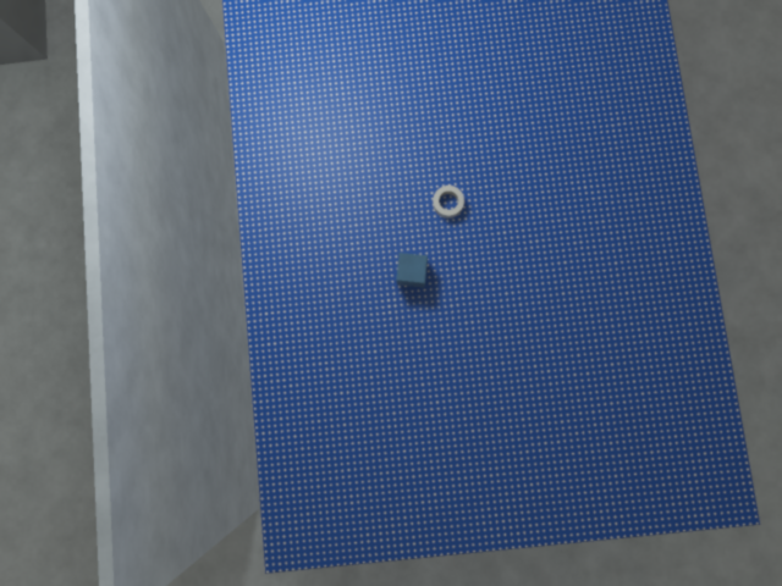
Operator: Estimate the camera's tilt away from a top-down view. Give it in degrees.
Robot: 8
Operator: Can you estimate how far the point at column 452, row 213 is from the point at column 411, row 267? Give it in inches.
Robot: 5
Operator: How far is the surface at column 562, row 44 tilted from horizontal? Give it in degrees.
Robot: 0
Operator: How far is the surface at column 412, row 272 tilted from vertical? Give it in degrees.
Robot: 90
